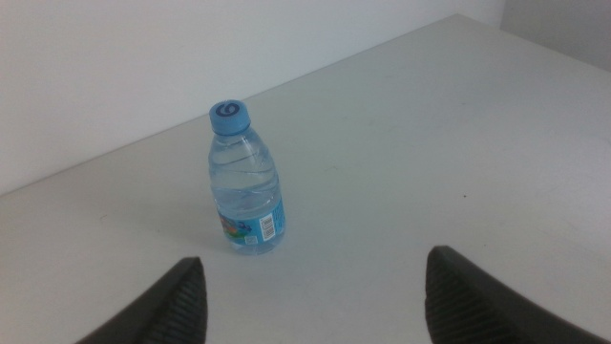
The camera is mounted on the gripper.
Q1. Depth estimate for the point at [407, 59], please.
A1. 728 mm

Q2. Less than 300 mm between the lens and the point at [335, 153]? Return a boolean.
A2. False

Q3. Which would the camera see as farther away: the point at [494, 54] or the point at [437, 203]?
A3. The point at [494, 54]

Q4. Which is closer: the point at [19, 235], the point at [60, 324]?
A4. The point at [60, 324]

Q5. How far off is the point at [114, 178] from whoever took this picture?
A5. 556 mm

